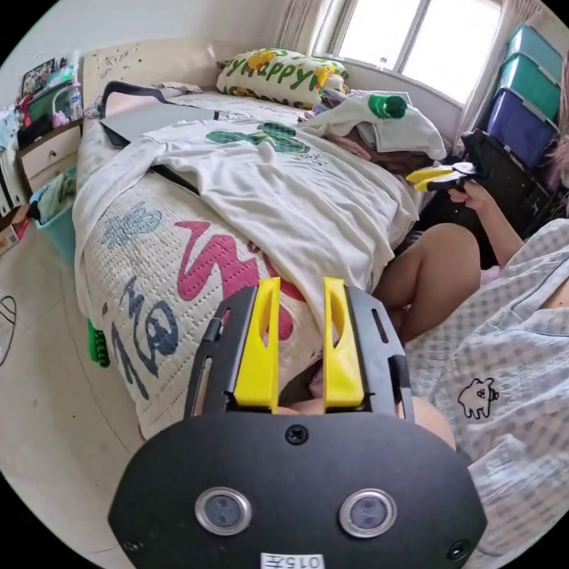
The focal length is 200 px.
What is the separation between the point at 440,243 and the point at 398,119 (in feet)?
1.341

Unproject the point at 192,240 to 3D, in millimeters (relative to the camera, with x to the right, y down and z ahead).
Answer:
(-93, -43, 194)

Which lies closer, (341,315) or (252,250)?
(341,315)

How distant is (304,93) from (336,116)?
902mm

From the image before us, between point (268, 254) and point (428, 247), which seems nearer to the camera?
point (268, 254)

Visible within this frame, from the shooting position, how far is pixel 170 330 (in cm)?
14.5

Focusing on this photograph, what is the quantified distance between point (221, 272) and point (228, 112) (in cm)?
87.2

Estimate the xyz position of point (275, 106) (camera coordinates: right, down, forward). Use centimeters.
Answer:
(-7.5, -102.7, 92.1)

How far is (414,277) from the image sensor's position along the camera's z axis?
430 millimetres

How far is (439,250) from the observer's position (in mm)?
366

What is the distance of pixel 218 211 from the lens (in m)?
0.227

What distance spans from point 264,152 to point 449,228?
0.434 m

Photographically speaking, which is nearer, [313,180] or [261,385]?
[261,385]

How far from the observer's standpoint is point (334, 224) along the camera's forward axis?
243mm

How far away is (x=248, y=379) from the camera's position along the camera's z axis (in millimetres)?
69

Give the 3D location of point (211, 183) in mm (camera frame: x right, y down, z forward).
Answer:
(-102, -136, 253)

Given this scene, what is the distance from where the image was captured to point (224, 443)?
0.045 m

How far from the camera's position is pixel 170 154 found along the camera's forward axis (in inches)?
11.60

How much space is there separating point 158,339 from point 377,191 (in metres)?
0.414

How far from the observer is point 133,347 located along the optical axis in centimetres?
14.4

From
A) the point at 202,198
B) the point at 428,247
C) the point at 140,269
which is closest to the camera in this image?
the point at 140,269

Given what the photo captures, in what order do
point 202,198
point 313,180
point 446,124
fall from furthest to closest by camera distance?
point 446,124
point 313,180
point 202,198

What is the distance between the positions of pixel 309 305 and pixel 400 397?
13.0 centimetres
